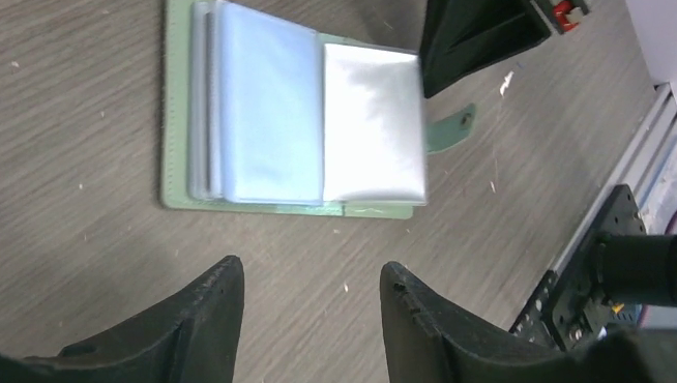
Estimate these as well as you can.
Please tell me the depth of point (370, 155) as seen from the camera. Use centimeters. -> 25.3 cm
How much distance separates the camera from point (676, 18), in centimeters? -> 54.4 cm
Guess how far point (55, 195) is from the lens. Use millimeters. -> 174 mm
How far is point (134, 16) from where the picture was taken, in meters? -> 0.201 m
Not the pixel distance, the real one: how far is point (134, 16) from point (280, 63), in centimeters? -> 7.0 cm
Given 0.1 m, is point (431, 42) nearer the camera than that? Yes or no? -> no
